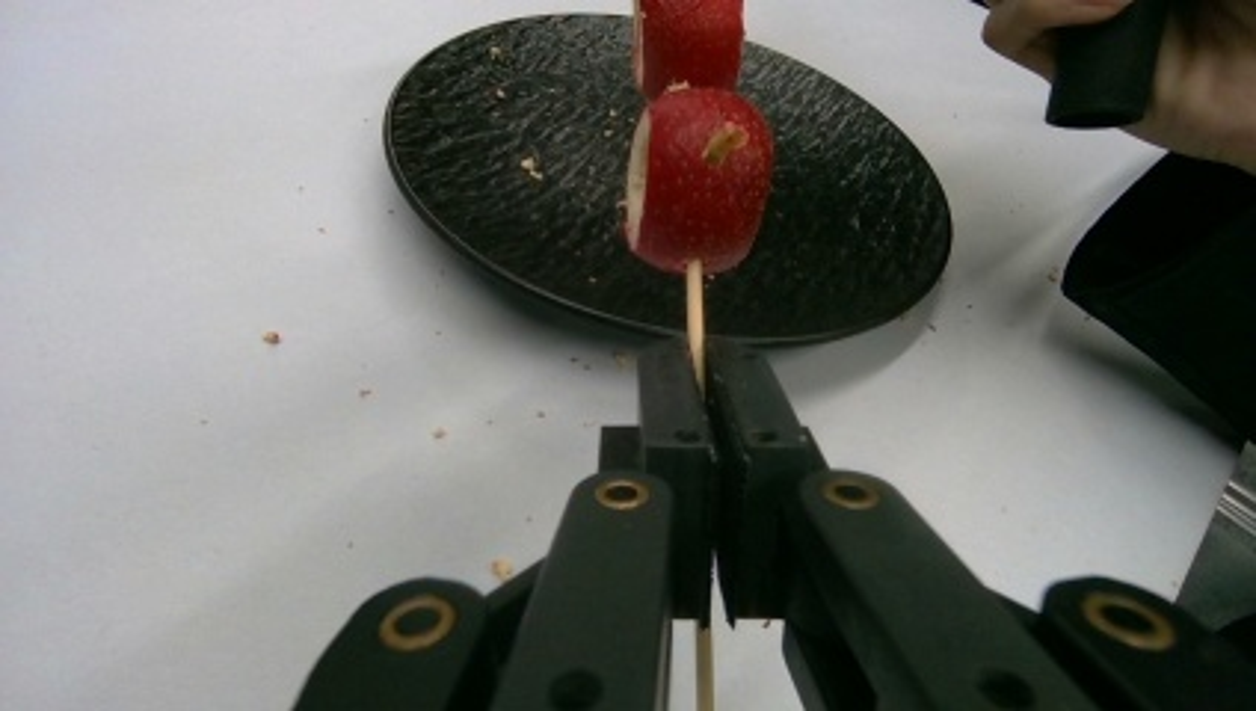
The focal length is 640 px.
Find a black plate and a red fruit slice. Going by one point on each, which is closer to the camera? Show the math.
Black plate: pixel (519, 93), depth ≈ 25.9 cm
Red fruit slice: pixel (700, 161), depth ≈ 9.0 cm
Depths: 9.0 < 25.9
Closer: red fruit slice
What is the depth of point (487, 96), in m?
0.249
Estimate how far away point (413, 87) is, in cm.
23.1
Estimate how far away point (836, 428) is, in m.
0.189
